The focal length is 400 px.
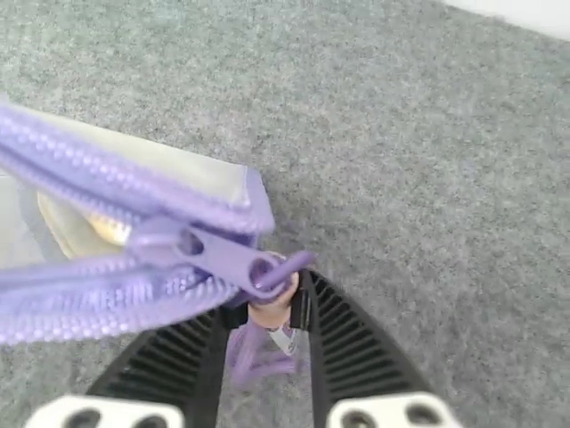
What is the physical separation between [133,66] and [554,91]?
333 mm

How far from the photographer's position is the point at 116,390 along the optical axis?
7.4 cm

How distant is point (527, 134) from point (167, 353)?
1.003ft

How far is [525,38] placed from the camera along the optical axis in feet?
1.14

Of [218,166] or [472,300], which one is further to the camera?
[218,166]

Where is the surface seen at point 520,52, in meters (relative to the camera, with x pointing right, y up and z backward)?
(0.191, 0.137, -0.339)

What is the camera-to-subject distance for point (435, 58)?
331 mm

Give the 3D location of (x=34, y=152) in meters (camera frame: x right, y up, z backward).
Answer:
(-0.048, 0.011, -0.075)

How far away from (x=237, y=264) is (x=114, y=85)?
0.28 metres

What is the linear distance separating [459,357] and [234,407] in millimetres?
127

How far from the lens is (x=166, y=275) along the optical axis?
0.257ft

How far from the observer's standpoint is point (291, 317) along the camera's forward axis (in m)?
0.12

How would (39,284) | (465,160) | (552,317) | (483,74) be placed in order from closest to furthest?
(39,284) < (552,317) < (465,160) < (483,74)

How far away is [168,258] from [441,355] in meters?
0.20

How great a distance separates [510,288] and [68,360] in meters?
0.26

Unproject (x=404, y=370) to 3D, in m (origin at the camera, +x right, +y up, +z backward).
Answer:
(0.023, -0.032, -0.083)

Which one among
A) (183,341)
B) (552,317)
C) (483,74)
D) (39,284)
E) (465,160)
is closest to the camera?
(39,284)

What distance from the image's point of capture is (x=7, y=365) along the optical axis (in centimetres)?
21.6

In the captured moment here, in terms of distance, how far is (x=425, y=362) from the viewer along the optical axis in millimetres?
226

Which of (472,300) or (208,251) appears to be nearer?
(208,251)

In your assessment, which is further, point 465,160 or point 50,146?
point 465,160

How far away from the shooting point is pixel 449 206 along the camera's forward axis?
27.0 centimetres

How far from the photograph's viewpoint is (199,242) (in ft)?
0.26
